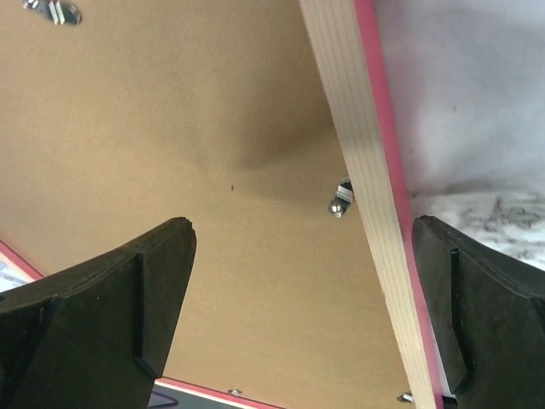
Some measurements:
1. Toward which side of the frame must the brown board near [179, 104] be moved to get to the pink bar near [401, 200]? Say left or right.
right
2. Suppose the gripper extends 5 cm forward. Do the fingertips end up beyond the point level with the small metal clip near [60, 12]? Return a boolean.
False
3. which way does the brown board near [179, 104] need to move to get to the small metal clip? left or right?
left
4. Is the small metal clip down or up from the pink bar, going by the image?
up
5. In the camera image, is the pink bar up or down from the brown board near [179, 104]?
down
